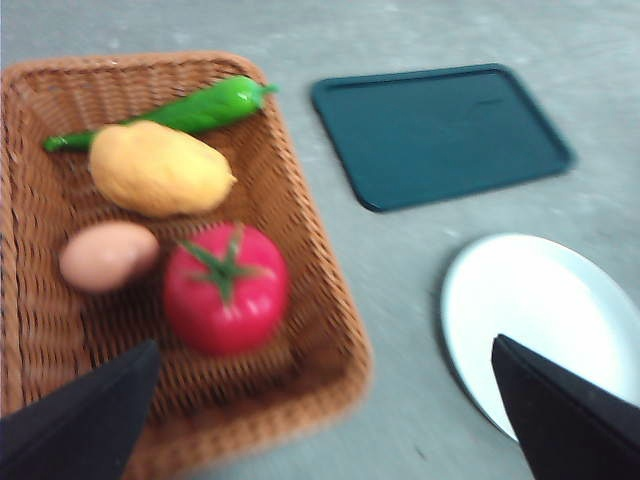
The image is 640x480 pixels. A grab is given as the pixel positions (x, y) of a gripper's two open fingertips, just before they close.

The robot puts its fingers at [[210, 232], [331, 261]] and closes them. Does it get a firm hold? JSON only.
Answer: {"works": false, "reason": "slips"}

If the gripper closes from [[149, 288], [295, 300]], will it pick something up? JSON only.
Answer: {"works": true}

